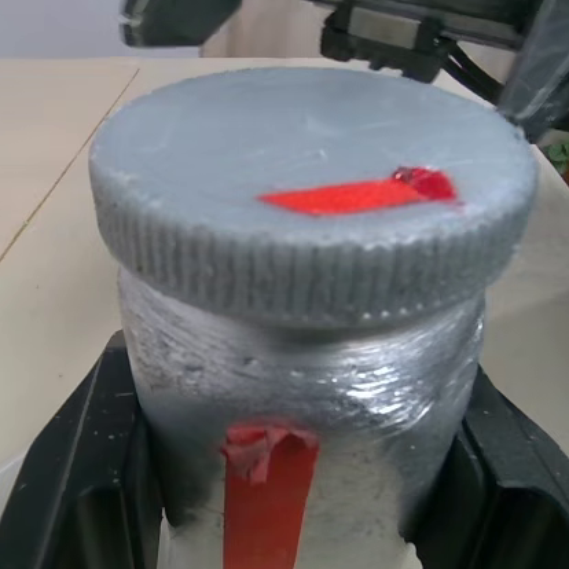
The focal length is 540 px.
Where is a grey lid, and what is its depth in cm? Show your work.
Position in the image: (184, 161)
Edge pixels: (93, 189), (530, 204)
Span in pixels = sqrt((530 - 93)**2 + (204 - 189)**2) = 437 px
Physical span ~ 4.5 cm
Depth = focal length * physical span / span in pixels = 540 * 4.5 / 437 = 5.6 cm
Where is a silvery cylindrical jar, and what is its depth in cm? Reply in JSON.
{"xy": [347, 352], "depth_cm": 5.3}
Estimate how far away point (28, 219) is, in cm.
39.1
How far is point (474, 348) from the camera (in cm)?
6.1
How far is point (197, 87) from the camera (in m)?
0.071
